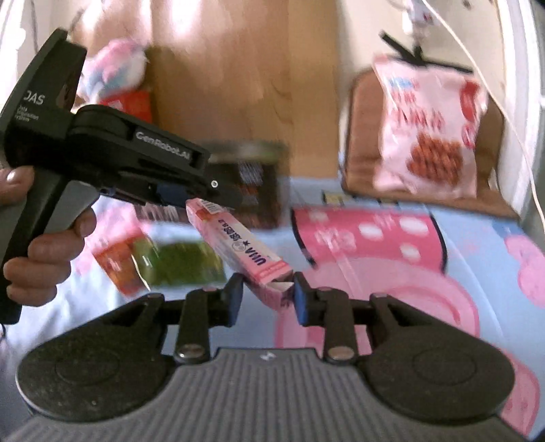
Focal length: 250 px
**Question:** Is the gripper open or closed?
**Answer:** The gripper is closed around an object.

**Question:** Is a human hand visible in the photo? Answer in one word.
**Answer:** Yes

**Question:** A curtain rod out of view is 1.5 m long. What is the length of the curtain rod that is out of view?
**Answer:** 1.5 m

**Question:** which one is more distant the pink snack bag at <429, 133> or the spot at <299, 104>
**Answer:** The spot at <299, 104>

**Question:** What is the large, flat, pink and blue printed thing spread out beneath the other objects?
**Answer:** It is a patterned sheet.

